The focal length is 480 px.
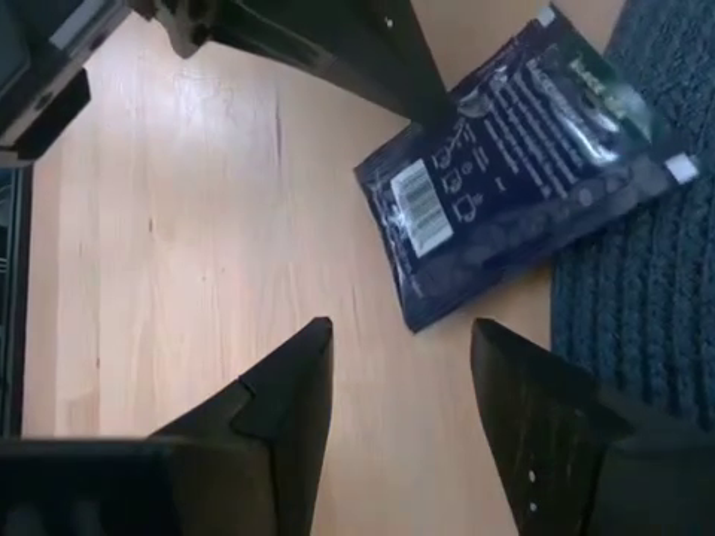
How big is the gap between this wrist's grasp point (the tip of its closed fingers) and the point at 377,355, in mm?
42

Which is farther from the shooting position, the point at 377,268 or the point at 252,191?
the point at 252,191

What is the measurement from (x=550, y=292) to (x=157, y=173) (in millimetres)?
199

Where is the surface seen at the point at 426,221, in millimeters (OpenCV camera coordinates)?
(20, -14, 141)

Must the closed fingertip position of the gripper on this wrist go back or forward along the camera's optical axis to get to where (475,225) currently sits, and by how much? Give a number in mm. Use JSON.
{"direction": "forward", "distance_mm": 22}

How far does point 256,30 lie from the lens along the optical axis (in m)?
0.139

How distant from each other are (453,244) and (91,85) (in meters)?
0.284

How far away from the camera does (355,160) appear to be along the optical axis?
0.167 m

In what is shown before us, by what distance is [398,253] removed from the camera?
145 millimetres

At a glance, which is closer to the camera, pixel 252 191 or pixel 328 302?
pixel 328 302

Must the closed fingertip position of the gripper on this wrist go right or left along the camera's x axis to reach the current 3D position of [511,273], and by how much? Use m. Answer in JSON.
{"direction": "right", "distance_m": 0.028}

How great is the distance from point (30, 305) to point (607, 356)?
33.6cm

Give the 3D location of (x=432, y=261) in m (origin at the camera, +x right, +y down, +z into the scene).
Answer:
(0.021, -0.002, 0.137)

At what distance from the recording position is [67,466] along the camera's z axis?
35 millimetres

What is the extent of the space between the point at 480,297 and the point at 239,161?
0.124 metres

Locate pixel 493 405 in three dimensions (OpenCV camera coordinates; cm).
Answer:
(2.6, 2.6, 9.3)

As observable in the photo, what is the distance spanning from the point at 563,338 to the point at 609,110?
0.056 meters

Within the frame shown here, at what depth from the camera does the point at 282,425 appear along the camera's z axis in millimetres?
61

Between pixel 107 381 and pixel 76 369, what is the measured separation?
0.036 meters

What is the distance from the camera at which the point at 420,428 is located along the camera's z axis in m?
0.138

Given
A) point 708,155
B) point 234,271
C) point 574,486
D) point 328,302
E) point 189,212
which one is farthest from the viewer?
point 189,212

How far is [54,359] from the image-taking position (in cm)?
28.1

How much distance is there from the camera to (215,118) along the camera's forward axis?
0.724 feet

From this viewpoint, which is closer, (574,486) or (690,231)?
(574,486)

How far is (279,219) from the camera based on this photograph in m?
0.185

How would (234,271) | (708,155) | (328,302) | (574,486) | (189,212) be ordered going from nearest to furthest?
1. (574,486)
2. (708,155)
3. (328,302)
4. (234,271)
5. (189,212)

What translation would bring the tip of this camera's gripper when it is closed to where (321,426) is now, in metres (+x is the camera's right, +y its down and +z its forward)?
(-0.018, 0.010, -0.021)
